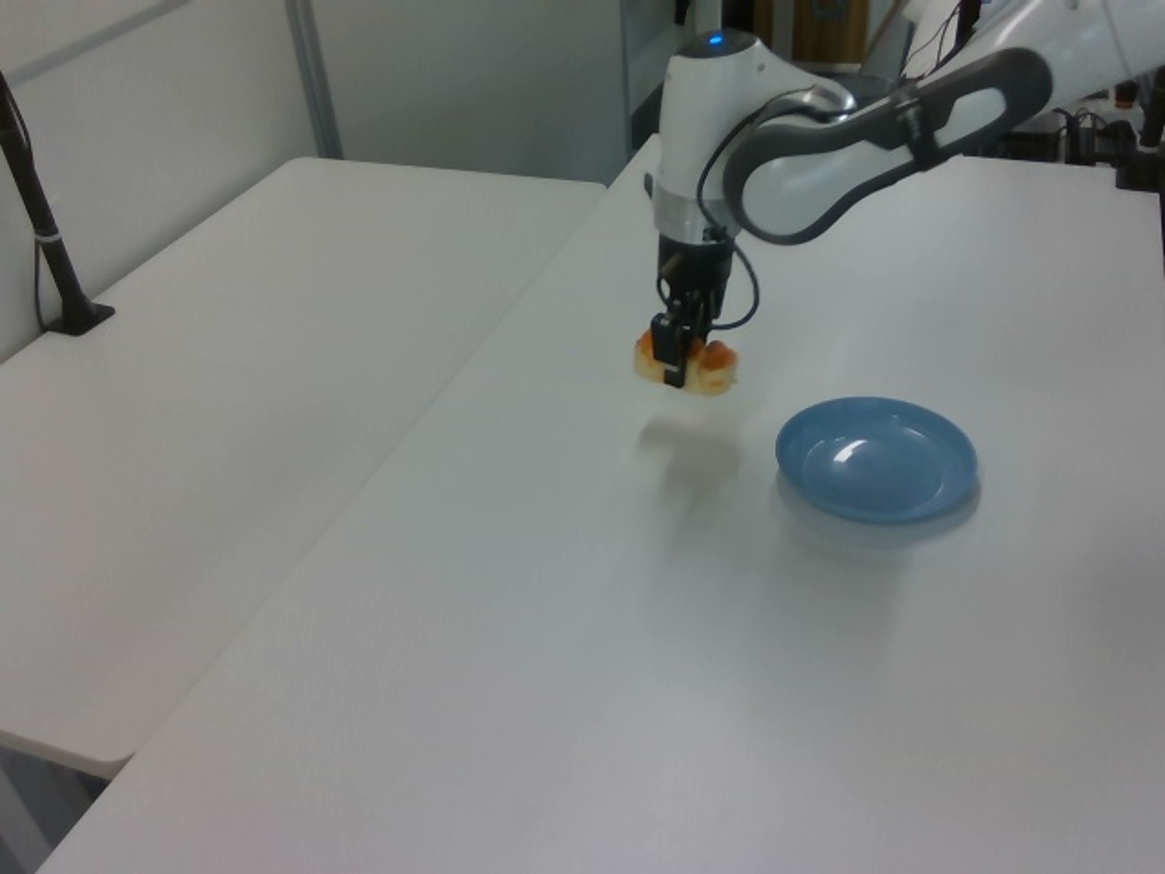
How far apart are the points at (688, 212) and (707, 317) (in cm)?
16.3
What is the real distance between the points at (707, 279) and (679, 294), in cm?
3.1
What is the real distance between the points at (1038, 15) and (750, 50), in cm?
23.0
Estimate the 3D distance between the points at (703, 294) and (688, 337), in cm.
4.7
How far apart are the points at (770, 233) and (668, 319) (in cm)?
18.6
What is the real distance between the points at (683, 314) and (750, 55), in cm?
25.8
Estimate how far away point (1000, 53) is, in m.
0.821
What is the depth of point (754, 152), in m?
0.894
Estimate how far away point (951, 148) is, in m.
0.857
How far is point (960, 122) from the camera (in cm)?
84.2
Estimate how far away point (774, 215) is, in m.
0.902
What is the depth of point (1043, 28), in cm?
81.9
